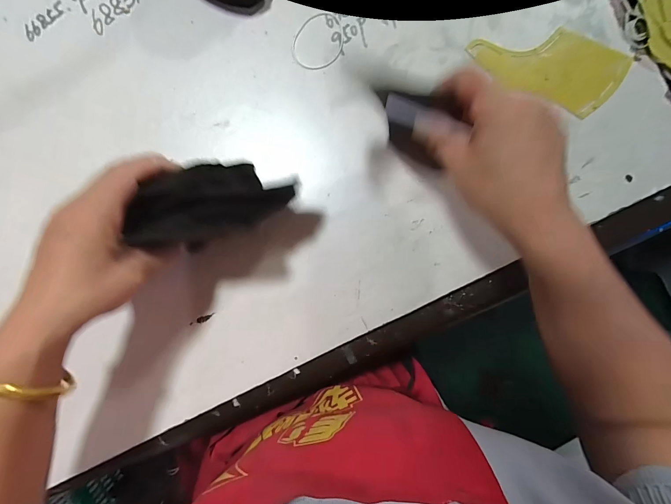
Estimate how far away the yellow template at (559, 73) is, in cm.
31.8
